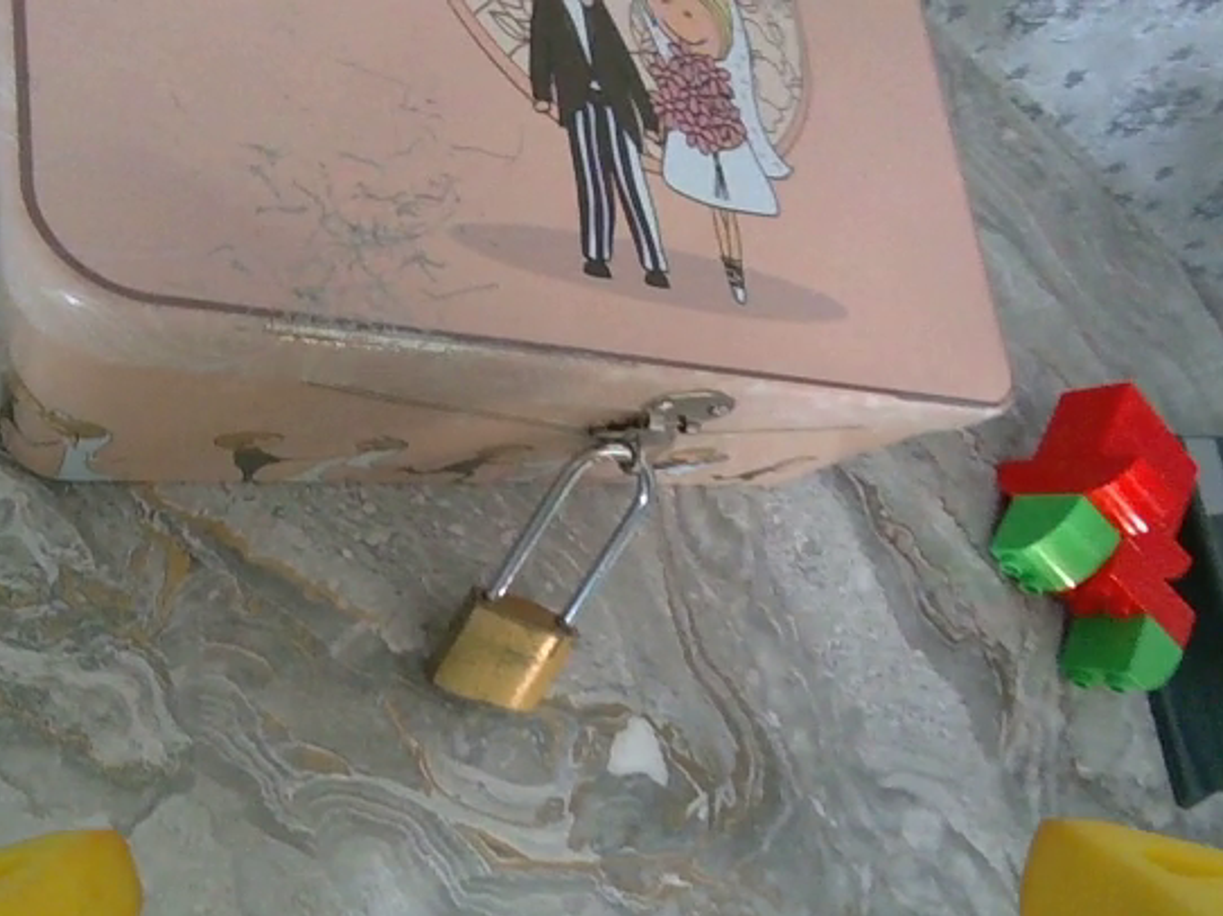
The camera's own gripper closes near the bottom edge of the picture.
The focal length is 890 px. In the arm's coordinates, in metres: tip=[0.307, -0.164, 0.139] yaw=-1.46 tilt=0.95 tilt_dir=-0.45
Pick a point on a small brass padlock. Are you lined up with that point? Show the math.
Small brass padlock: pixel (506, 650)
Where the gripper would land, going straight down: (234, 849)
Error right in the picture ≈ 0.052 m
Error up in the picture ≈ 0.045 m
Picture right, in the arm's axes = (cos(yaw), sin(yaw)) = (cos(-1.46), sin(-1.46)) = (0.111, -0.994)
Picture up, in the arm's axes = (-sin(yaw), cos(yaw)) = (0.994, 0.111)
Move = error right * picture right + error up * picture up = 0.052 * (0.111, -0.994) + 0.045 * (0.994, 0.111) = (0.051, -0.047) m
Target = tip + move = (0.307, -0.164) + (0.051, -0.047) = (0.358, -0.211) m
Length of the move = sqrt(0.051^2 + (-0.047)^2) = 0.069 m
Lined up (within 0.02 m)? 0.069 >= 0.02, so no
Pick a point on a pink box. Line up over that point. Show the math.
Pink box: pixel (391, 181)
Where the gripper would land, going straight down: (234, 849)
Error right in the picture ≈ -0.012 m, after correcting for the viewing angle (in raw pixels, the point is right of the landing spot)
Error up in the picture ≈ 0.105 m
Picture right, in the arm's axes = (cos(yaw), sin(yaw)) = (cos(-1.46), sin(-1.46)) = (0.111, -0.994)
Picture up, in the arm's axes = (-sin(yaw), cos(yaw)) = (0.994, 0.111)
Move = error right * picture right + error up * picture up = -0.012 * (0.111, -0.994) + 0.105 * (0.994, 0.111) = (0.103, 0.024) m
Target = tip + move = (0.307, -0.164) + (0.103, 0.024) = (0.410, -0.140) m
Length of the move = sqrt(0.103^2 + 0.024^2) = 0.106 m
Lined up already (within 0.02 m)? 0.106 >= 0.02, so no
